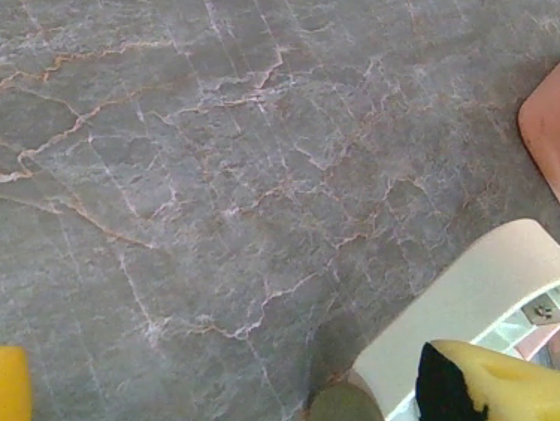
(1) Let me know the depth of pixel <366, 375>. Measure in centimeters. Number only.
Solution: 14.9
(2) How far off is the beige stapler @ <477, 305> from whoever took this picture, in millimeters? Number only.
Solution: 126
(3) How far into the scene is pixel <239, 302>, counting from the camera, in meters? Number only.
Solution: 0.157
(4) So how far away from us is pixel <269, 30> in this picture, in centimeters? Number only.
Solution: 19.1
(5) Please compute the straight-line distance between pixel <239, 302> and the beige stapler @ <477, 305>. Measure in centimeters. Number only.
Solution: 5.9
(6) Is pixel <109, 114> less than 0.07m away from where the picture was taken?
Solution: no
